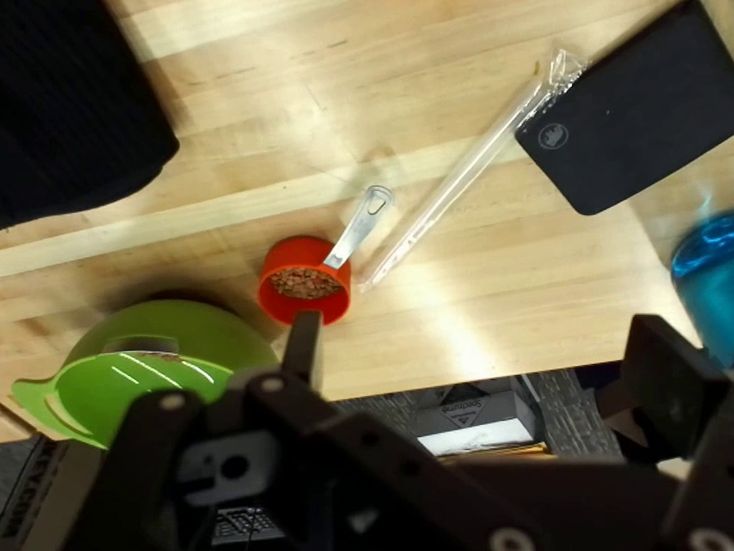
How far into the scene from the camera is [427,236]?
43.3 centimetres

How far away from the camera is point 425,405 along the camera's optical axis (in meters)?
1.705

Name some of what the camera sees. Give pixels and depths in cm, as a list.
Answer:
- straw (449, 188): 40.0 cm
- red cup (292, 252): 42.3 cm
- black pouch (638, 107): 33.8 cm
- lime-green bowl (167, 324): 42.4 cm

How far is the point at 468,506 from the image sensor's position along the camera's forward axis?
0.075 m

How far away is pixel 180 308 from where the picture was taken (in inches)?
17.55

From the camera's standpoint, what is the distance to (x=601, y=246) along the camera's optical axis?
43.6 cm

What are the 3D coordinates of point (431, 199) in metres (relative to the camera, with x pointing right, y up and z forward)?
(0.047, 0.055, 0.407)

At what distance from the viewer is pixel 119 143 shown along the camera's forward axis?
350 mm

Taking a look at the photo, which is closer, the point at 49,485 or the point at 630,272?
the point at 630,272

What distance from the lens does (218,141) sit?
0.379 meters

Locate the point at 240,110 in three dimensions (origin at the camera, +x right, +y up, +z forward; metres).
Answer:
(-0.081, 0.106, 0.362)

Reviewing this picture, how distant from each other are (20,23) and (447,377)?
45.0 centimetres

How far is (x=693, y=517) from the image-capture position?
7.3 centimetres

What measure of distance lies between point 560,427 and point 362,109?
244.7 centimetres

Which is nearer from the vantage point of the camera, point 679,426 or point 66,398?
point 679,426

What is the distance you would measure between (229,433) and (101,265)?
40.9 centimetres

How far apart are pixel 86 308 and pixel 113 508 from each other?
476mm

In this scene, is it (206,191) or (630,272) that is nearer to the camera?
(206,191)
